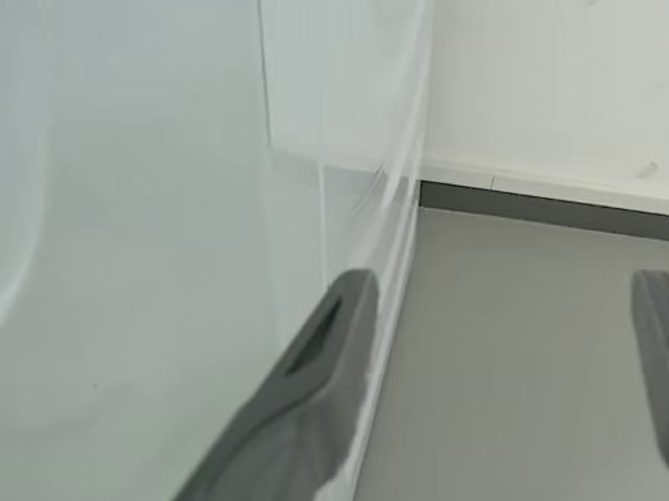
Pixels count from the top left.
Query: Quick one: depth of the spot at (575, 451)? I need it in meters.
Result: 0.602 meters
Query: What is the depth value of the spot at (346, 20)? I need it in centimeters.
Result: 28.8 centimeters
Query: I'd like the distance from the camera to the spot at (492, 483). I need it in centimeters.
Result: 58.6 centimeters
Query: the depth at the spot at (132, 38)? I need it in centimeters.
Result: 20.0 centimeters
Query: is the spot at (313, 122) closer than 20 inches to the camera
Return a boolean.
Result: true
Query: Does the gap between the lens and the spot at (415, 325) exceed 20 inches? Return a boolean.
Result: true
